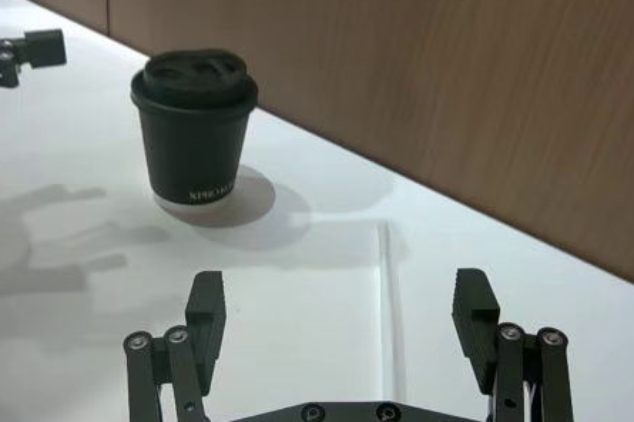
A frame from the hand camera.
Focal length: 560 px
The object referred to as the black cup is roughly 112 millimetres long.
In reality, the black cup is 71 millimetres wide.
